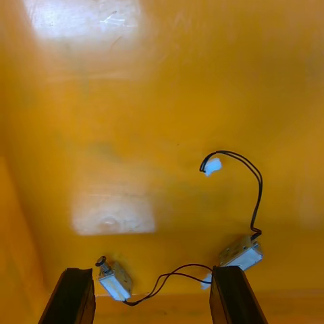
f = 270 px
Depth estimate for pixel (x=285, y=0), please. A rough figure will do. 10 centimeters, roughly.
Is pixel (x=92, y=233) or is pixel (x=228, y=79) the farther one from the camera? That's pixel (x=92, y=233).
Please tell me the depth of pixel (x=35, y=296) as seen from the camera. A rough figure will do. 16 centimeters from the camera.
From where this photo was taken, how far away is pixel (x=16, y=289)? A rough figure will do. 14 centimeters from the camera.
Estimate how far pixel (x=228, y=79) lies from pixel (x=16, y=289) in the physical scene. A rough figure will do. About 15 centimeters apart.
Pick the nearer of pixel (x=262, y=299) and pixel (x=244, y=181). Pixel (x=244, y=181) is nearer the lens.
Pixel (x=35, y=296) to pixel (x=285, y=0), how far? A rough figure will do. 20 centimeters or so.
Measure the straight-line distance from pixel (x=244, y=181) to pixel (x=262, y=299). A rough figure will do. It comes to 8 centimeters.
